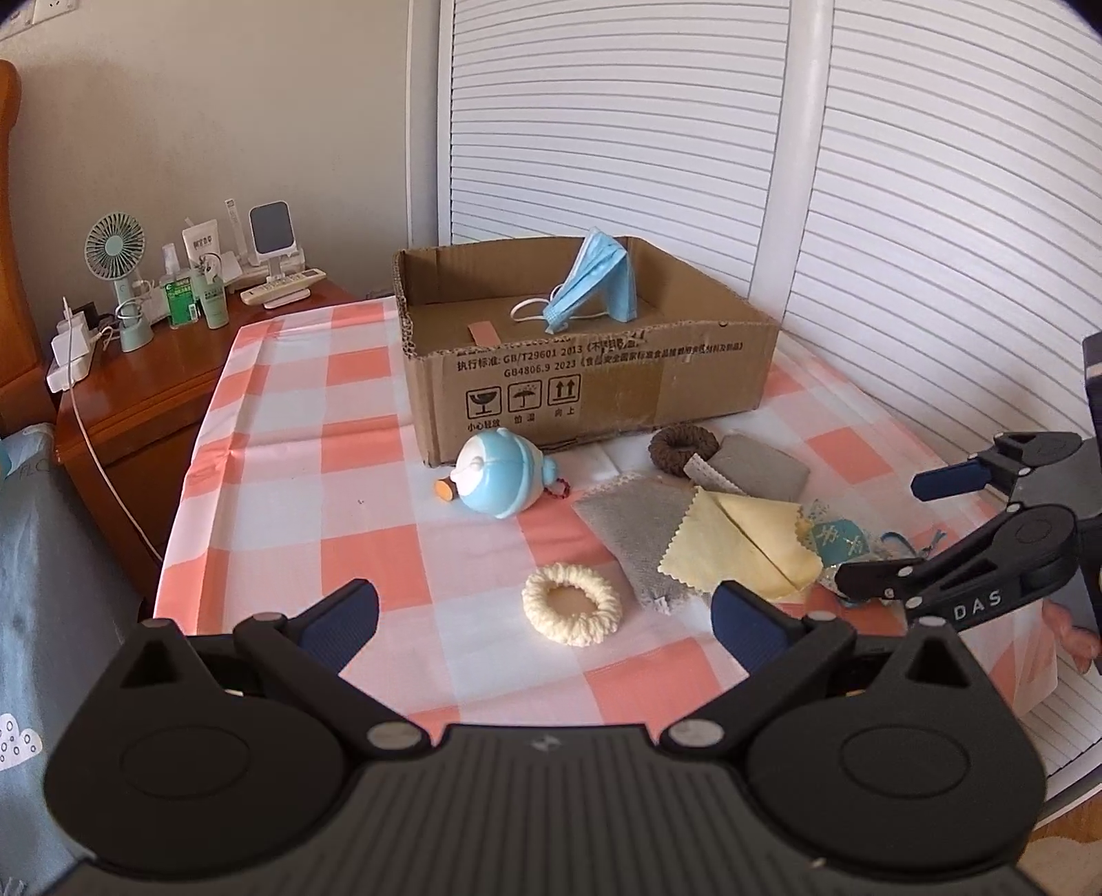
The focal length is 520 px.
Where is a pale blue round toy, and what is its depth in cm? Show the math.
Pixel: (499, 474)
Opposite edges: (464, 446), (534, 502)
Apparent size = sqrt((534 - 464)^2 + (502 - 446)^2) = 90 px
Actual size: about 4.7 cm
Depth = focal length * actual size / apparent size = 520 * 4.7 / 90 = 27.2 cm
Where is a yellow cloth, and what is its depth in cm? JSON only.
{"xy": [744, 540], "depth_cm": 24.0}
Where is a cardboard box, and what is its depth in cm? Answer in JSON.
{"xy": [694, 355], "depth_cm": 32.0}
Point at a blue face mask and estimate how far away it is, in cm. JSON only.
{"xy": [603, 265], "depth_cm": 40.2}
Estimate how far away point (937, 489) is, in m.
0.252
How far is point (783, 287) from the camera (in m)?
0.529
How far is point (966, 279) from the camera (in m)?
0.359
